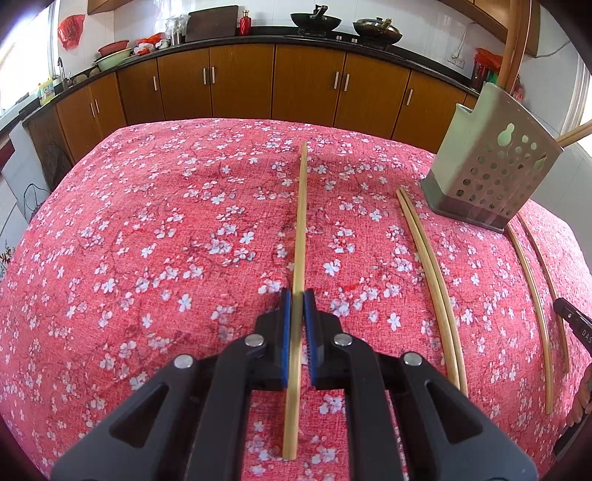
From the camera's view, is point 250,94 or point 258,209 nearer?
point 258,209

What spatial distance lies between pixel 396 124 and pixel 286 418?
1432mm

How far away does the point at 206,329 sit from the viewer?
0.107 metres

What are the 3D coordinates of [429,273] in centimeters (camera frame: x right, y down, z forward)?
(9.5, 2.3, 13.9)

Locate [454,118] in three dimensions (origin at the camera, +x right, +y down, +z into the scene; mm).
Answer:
(149, -114, 149)

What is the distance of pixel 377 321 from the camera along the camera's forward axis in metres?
0.120

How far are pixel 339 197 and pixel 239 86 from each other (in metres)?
1.235

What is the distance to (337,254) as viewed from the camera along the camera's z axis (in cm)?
14.7

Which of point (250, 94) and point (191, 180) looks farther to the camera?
point (250, 94)

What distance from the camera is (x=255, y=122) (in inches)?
10.61

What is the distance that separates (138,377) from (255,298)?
83mm

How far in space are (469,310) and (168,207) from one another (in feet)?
0.802

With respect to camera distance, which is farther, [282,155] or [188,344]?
[282,155]

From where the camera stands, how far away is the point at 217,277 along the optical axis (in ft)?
0.418

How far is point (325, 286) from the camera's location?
13.1 centimetres

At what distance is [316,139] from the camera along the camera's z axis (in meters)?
0.246

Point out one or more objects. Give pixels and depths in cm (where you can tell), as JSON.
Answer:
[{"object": "bamboo chopstick", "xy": [300, 229], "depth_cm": 15.3}, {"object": "red floral tablecloth", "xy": [167, 241], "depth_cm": 13.9}, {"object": "grey perforated utensil holder", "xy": [488, 178]}]

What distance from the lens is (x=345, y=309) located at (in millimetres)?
123
